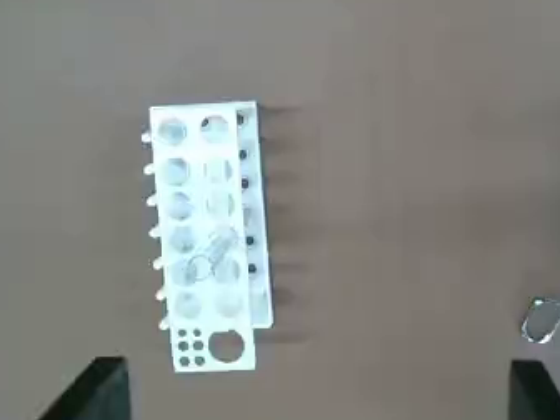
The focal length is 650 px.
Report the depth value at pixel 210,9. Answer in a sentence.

Pixel 210,9 sits about 59.6 centimeters away.

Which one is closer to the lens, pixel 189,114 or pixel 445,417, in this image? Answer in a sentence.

That would be pixel 189,114.

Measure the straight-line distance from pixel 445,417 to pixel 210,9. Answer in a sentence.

It comes to 45.8 centimeters.

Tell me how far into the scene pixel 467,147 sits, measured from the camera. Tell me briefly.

Depth: 58.8 centimeters.

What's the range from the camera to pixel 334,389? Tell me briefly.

Depth: 65.8 centimeters.

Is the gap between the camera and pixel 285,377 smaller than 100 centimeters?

yes

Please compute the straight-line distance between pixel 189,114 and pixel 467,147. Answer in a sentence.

They're about 25.6 centimeters apart.

